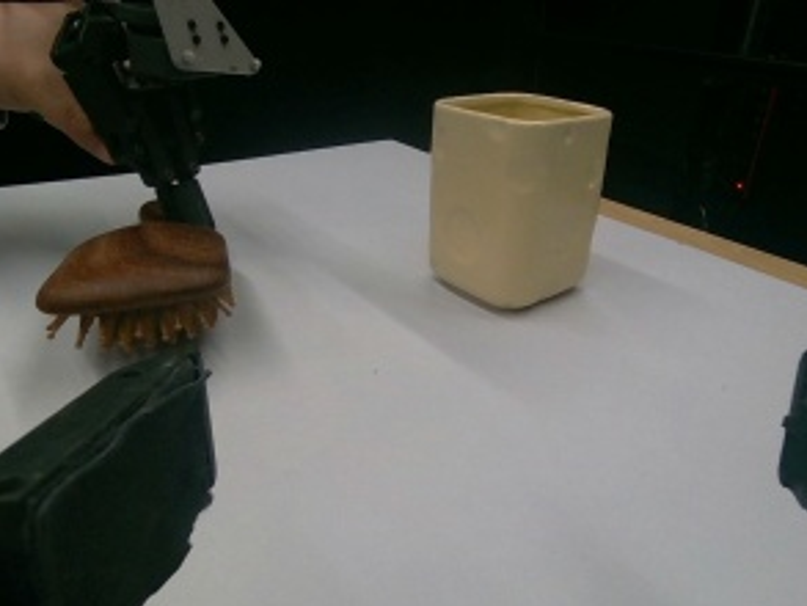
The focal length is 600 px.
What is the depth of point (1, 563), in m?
0.056
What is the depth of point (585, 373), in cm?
30.7
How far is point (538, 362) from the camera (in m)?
0.313
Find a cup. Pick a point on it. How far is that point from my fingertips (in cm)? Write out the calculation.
Where the fingertips would meet: pixel (492, 365), depth ≈ 11.2 cm
Cup: pixel (521, 144), depth ≈ 30.3 cm
Forward = object depth - fingertip depth = 30.3 - 11.2 = 19.1 cm
Right of the fingertips ≈ 3.0 cm
Down from the fingertips ≈ -10.0 cm
Distance = √(forward² + right² + down²) = √(19.1² + 3.0² + (-10.0)²) = 21.8 cm
